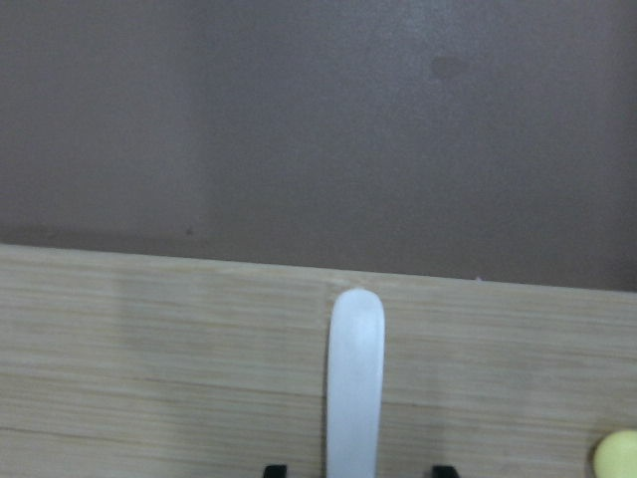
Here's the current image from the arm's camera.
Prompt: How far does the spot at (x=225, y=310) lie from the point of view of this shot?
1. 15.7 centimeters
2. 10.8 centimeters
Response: 1. 15.7 centimeters

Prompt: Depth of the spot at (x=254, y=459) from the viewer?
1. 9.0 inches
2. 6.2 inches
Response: 2. 6.2 inches

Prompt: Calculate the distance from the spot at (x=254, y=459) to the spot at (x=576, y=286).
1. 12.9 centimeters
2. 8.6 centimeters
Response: 1. 12.9 centimeters

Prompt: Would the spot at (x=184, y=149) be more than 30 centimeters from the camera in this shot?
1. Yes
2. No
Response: 2. No

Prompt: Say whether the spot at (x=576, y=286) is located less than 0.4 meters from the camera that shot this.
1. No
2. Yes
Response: 2. Yes

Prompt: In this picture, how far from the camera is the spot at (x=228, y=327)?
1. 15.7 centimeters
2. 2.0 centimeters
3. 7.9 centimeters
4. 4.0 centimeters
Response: 1. 15.7 centimeters

